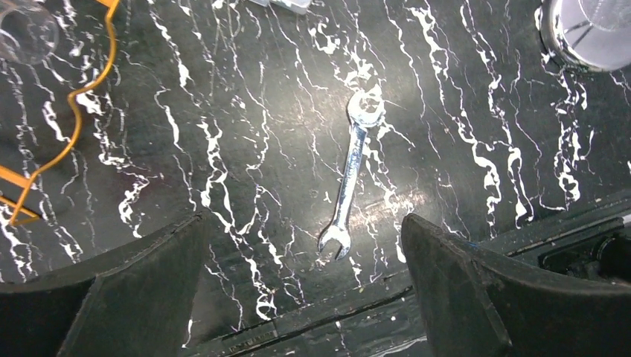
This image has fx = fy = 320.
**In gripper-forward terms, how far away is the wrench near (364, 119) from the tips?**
Approximately 9.7 in

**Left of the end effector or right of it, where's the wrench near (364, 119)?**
Right

